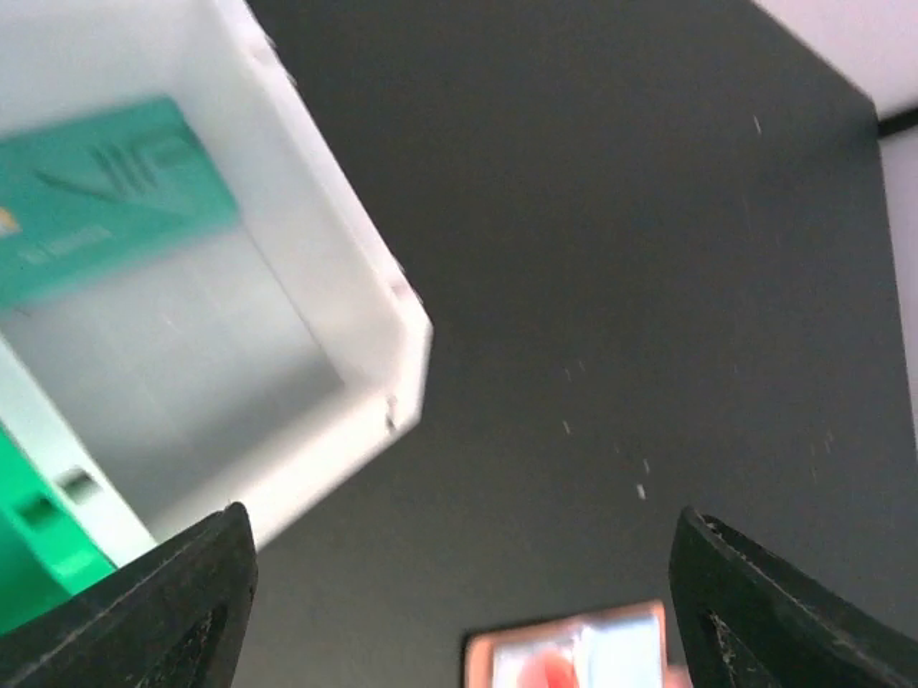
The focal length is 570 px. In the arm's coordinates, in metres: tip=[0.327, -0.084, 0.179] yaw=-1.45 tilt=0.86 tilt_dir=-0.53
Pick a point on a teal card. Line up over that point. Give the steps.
Teal card: pixel (103, 189)
Spot straight below the gripper: (262, 500)
Error right in the image ~ -0.060 m
Error up in the image ~ 0.113 m
Image right, in the arm's axes = (cos(yaw), sin(yaw)) = (cos(-1.45), sin(-1.45)) = (0.121, -0.993)
Image up, in the arm's axes = (-sin(yaw), cos(yaw)) = (0.993, 0.121)
Move = error right * image right + error up * image up = -0.060 * (0.121, -0.993) + 0.113 * (0.993, 0.121) = (0.105, 0.073) m
Target = tip + move = (0.327, -0.084) + (0.105, 0.073) = (0.432, -0.011) m
Length of the move = sqrt(0.105**2 + 0.073**2) = 0.128 m
Lined up before the move (within 0.02 m)? 0.128 >= 0.02, so no
